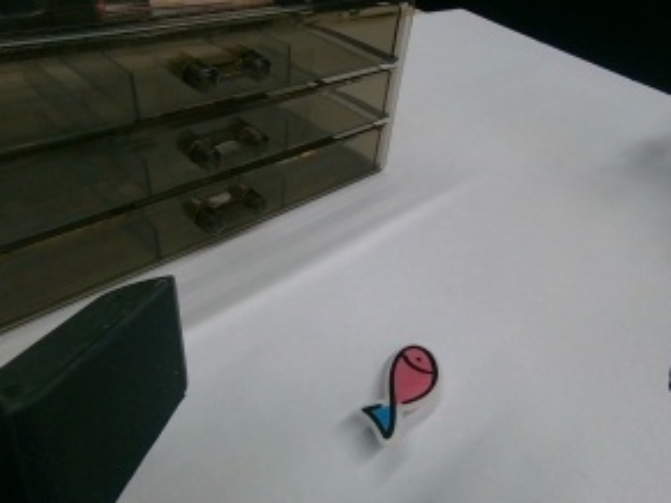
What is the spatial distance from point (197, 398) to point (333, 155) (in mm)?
152

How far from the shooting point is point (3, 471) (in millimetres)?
56

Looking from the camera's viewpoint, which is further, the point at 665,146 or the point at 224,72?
the point at 665,146

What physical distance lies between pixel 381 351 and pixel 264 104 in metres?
0.121

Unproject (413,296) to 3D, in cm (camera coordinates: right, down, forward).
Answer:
(3.9, 2.2, 24.2)

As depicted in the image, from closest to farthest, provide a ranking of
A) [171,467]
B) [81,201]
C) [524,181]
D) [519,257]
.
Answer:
1. [171,467]
2. [81,201]
3. [519,257]
4. [524,181]

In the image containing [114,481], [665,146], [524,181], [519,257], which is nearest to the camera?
[114,481]

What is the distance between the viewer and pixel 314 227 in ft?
0.901

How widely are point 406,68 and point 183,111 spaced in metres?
0.325

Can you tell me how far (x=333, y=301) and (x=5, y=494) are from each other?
18.1 cm

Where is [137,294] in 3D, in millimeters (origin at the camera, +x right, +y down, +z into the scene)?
(-31, 7, 82)

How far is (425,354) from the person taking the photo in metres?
0.212

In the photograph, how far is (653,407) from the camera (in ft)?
0.673

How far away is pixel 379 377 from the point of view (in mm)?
204

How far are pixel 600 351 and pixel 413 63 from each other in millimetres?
349

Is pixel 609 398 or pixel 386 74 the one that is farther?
pixel 386 74

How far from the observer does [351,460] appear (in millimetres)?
176

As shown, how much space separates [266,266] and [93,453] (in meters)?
0.182

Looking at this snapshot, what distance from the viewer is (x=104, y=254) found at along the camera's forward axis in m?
0.215

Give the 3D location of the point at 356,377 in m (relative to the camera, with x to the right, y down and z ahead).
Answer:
(0.009, 0.051, 0.203)

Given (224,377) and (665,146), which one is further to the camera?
(665,146)

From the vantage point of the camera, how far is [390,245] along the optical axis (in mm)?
269

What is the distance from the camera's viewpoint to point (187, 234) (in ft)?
0.788
